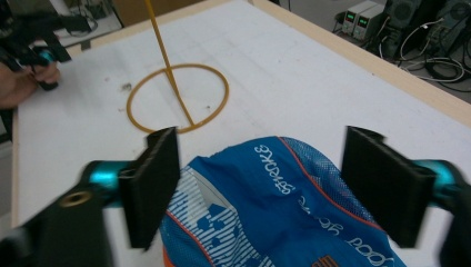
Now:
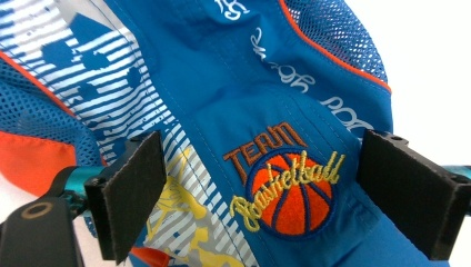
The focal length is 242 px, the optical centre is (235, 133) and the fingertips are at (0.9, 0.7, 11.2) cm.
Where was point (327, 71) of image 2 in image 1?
[349, 221]
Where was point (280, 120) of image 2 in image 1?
[324, 253]
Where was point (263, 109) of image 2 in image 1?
[313, 246]
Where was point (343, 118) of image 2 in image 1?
[364, 251]
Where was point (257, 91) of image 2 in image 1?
[308, 234]
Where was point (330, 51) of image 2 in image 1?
[347, 209]
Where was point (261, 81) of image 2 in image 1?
[309, 227]
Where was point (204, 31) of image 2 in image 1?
[271, 200]
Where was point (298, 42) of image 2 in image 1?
[327, 203]
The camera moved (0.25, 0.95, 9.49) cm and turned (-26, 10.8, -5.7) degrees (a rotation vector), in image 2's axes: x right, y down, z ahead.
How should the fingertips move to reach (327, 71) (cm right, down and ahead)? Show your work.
In image 1: (349, 221)
Lens distortion: small
Without the rotation = (349, 221) rotated by (26, -10.8, 5.7) degrees = (289, 113)
Shift in y = 113 - 71 = 42 px
Pixels from centre = 113 - 133 = -20 px
Depth = (focal length * move down - pixels from centre * move ahead) / shift = (242 * 0.95 - (-20) * 9.49) / 42 = (229.9 - (-189.8)) / 42 = 419.7 / 42 = 10.0 cm
Right of the camera = (x - centre x) * depth / focal length = (327 - 235) * 10.0 / 242 = 3.8 cm
Down from the camera = (y - centre y) * depth / focal length = (71 - 133) * 10.0 / 242 = -2.6 cm
Offset = (right, down, depth) - fingertips = (3.8, -2.6, 10.0) - (0.9, 0.7, 11.2) = (2.9, -3.3, -1.2) cm
Would closing now pinch that exact spot? no
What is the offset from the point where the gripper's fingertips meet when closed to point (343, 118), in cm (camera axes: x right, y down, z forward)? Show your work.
In image 1: (364, 251)
Lens distortion: small
Without the rotation = (364, 251) rotated by (26, -10.8, 5.7) degrees = (295, 137)
Shift in x = 295 - 343 = -48 px
Pixels from centre = 295 - 235 = 60 px
Depth = (focal length * move right - pixels from centre * move ahead) / shift = (242 * 0.25 - 60 * 9.49) / (-48) = (60.5 - 569.4) / (-48) = -508.9 / (-48) = 10.6 cm
Right of the camera = (x - centre x) * depth / focal length = (343 - 235) * 10.6 / 242 = 4.7 cm
Down from the camera = (y - centre y) * depth / focal length = (118 - 133) * 10.6 / 242 = -0.7 cm
Offset = (right, down, depth) - fingertips = (4.7, -0.7, 10.6) - (0.9, 0.7, 11.2) = (3.8, -1.4, -0.6) cm
Would closing now pinch that exact spot? maybe
